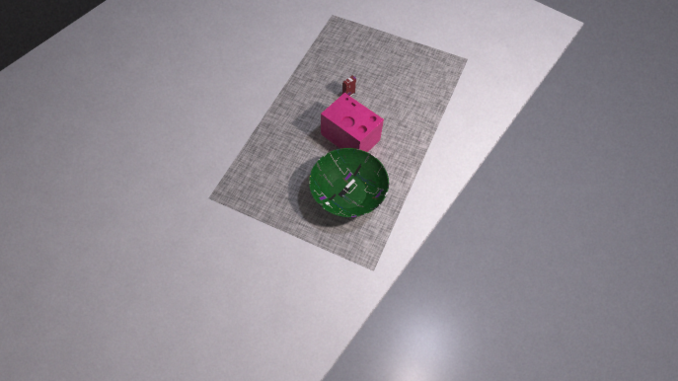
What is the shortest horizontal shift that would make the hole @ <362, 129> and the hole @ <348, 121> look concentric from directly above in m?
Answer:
0.035
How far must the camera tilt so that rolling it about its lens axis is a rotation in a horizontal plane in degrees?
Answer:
29
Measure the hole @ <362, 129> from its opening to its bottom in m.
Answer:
0.009
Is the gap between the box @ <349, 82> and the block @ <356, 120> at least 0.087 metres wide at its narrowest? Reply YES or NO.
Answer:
NO
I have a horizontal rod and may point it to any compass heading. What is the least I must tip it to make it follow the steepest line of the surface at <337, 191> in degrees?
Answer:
0
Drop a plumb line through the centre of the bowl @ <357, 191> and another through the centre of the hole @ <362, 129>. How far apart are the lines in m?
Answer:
0.115
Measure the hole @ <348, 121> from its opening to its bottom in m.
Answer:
0.006
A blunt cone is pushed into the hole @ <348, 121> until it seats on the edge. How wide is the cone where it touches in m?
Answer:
0.030
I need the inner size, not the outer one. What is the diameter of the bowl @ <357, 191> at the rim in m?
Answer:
0.157
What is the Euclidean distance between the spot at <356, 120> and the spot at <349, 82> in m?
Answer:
0.130
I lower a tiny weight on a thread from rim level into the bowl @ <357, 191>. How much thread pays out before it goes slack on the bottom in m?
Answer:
0.044
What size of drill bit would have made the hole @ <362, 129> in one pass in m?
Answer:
0.020
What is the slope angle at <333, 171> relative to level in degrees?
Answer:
42
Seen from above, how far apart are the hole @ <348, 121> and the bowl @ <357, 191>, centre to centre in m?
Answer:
0.130
